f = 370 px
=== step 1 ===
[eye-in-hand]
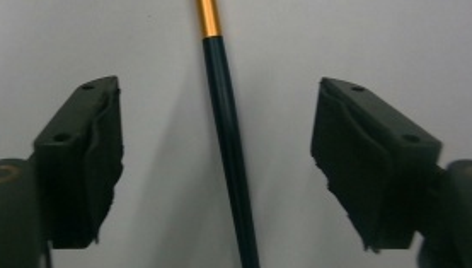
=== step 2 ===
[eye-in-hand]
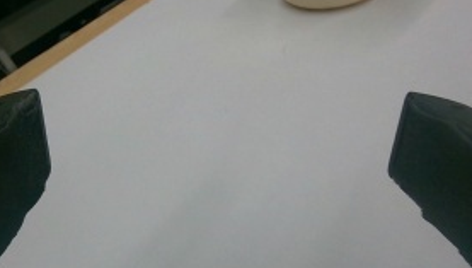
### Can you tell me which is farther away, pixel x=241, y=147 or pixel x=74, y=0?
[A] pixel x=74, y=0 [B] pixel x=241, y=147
[A]

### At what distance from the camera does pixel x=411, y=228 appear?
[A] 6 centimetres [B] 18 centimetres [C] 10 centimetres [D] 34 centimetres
[B]

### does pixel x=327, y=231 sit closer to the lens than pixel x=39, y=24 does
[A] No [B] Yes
[B]

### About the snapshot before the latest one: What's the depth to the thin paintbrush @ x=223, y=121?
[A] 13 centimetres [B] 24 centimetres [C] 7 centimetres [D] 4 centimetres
[A]

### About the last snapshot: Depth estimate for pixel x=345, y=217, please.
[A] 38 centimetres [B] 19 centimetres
[B]

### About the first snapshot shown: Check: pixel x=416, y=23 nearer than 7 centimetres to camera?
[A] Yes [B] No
[B]

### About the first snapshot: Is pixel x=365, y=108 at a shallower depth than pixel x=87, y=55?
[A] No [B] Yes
[B]

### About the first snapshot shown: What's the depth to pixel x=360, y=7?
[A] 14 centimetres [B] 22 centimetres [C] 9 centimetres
[A]

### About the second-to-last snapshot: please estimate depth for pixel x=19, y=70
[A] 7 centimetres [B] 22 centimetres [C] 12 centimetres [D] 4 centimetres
[C]

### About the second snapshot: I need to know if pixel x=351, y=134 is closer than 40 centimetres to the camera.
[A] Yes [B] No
[A]

